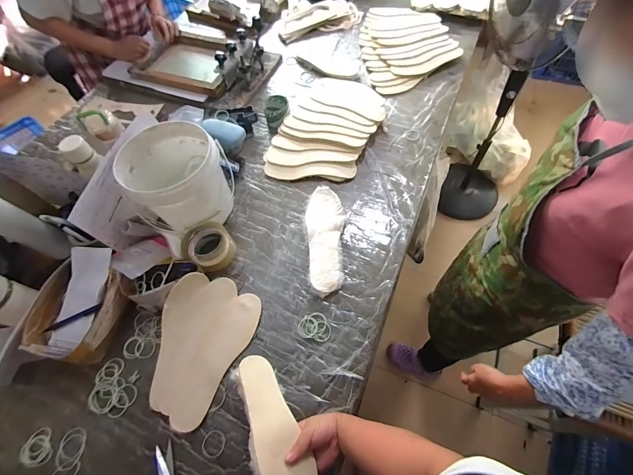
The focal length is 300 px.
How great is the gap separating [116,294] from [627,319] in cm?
84.2

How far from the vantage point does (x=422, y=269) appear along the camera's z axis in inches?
56.42

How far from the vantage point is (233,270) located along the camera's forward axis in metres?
0.713

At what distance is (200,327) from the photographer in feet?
2.044

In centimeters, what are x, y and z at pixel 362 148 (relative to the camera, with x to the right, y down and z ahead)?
(13.4, -25.6, 85.1)

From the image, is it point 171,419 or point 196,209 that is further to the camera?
point 196,209

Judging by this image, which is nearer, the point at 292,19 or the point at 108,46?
the point at 108,46

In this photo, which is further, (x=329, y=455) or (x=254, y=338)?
(x=254, y=338)

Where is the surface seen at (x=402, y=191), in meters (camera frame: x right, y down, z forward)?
(0.232, -0.123, 0.784)

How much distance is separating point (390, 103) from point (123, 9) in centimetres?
97.8

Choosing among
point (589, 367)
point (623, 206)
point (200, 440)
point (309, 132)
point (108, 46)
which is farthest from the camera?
point (108, 46)

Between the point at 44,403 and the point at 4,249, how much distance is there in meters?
0.345

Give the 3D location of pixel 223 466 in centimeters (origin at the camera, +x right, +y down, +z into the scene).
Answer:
(-16.1, 40.0, 51.6)

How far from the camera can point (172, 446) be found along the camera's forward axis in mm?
539

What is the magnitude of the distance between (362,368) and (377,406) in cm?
79.1

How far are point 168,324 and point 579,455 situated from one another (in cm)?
133.5

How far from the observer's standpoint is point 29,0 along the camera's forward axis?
94.8 cm

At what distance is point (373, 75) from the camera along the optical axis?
1.027 metres

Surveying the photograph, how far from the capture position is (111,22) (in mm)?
1049

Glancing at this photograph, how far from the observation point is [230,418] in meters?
0.552

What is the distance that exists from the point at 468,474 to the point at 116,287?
26.68 inches

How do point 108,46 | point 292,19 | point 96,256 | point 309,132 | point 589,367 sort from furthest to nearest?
point 292,19, point 108,46, point 309,132, point 96,256, point 589,367

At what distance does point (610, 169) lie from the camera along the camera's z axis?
0.353 m
